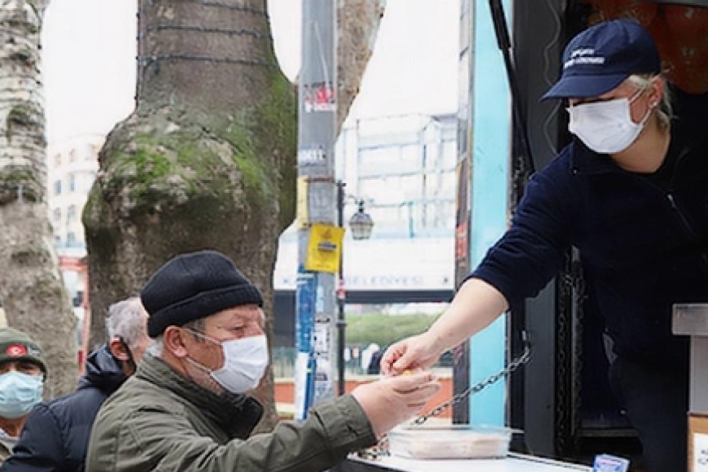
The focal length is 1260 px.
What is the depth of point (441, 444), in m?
3.457
